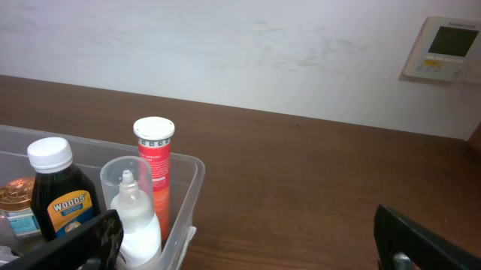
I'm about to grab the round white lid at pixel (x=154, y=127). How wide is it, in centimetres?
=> 3.4 cm.
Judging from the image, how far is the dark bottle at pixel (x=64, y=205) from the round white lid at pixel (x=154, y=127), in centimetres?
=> 11.7 cm.
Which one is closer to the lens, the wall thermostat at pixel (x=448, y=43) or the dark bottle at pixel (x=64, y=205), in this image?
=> The dark bottle.
